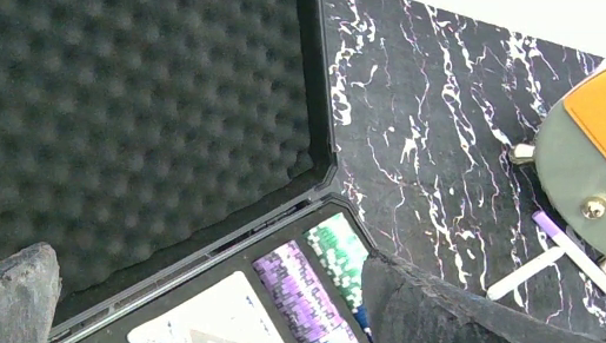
I need to know: is the surface at 32,55 nearer the camera than the surface at 314,257 is? Reply YES or NO. YES
how far between the surface at 346,35 and the surface at 32,55 ~0.390m
Could you tell me how far apart the surface at 245,213 and the surface at 314,257 really are? Looks like 0.062m.
